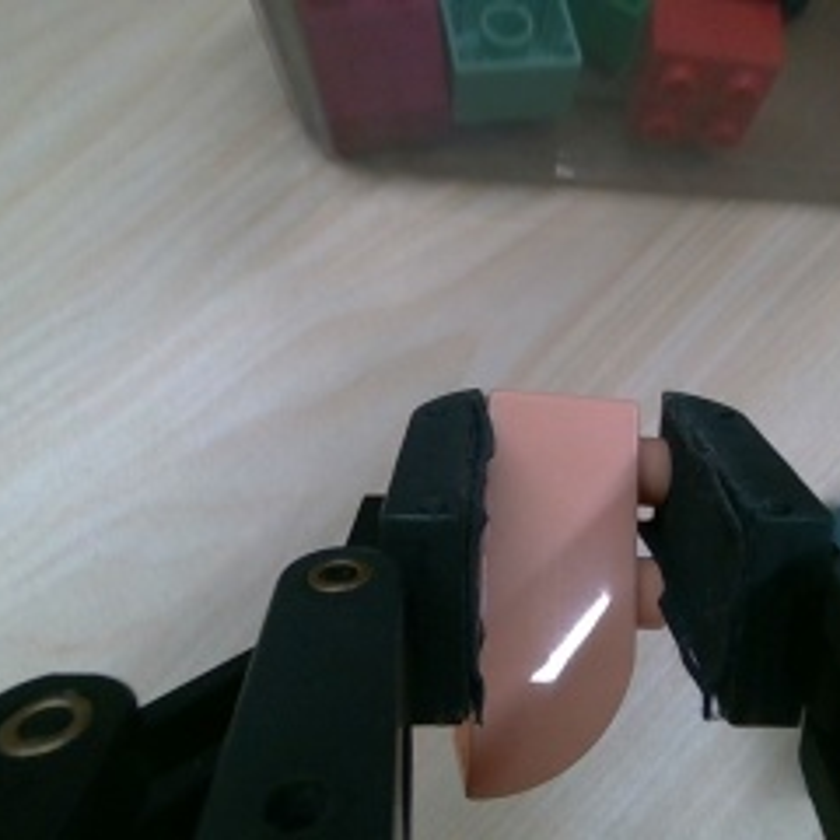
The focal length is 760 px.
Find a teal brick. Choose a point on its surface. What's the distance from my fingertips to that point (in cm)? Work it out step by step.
Where the fingertips would meet: at (571, 470), depth ≈ 11.4 cm
Teal brick: at (509, 36), depth ≈ 15.3 cm
Forward = object depth - fingertip depth = 15.3 - 11.4 = 3.9 cm
Right of the fingertips ≈ -0.9 cm
Down from the fingertips ≈ -8.5 cm
Distance = sqrt(forward^2 + right^2 + down^2) = sqrt(3.9^2 + (-0.9)^2 + (-8.5)^2) = 9.4 cm
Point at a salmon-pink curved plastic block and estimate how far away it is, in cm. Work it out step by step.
Pixel: (561, 467)
Edges: (538, 781), (574, 401)
Span in the image = sqrt((574 - 538)^2 + (781 - 401)^2) = 382 px
Actual span ≈ 5.0 cm
Distance = focal length * actual span / span in the image = 760 * 5.0 / 382 = 9.9 cm
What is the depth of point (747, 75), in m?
0.160
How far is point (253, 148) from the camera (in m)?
0.202
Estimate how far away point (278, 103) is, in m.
0.207
